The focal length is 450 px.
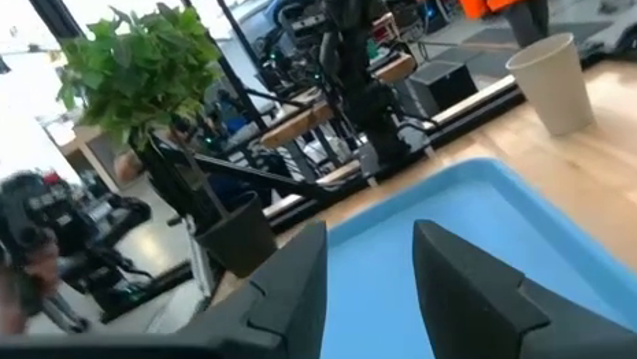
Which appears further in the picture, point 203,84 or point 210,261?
point 210,261

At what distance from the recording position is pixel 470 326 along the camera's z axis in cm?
7.6

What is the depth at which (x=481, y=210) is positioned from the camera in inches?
19.67

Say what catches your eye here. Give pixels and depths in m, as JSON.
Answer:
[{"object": "tray", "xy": [488, 215], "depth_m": 0.481}]

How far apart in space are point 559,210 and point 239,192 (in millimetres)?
574

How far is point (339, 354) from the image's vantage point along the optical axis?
0.414 m

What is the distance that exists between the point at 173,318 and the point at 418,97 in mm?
1909

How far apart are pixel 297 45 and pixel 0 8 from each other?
475.2 centimetres

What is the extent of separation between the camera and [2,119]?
4.306 meters

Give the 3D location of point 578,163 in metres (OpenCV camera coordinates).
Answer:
(0.287, -0.017, 0.472)

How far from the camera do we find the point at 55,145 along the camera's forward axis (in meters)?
4.511

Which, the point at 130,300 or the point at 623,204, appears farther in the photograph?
the point at 130,300

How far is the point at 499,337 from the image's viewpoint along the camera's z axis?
6.6 cm

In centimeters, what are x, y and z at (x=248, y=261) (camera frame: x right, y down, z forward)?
(-11.1, 13.0, 71.7)

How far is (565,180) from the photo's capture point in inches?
18.04

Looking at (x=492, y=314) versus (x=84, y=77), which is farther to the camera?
(x=84, y=77)

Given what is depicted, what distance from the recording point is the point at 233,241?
70.2 centimetres

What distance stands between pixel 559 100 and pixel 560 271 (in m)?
0.261
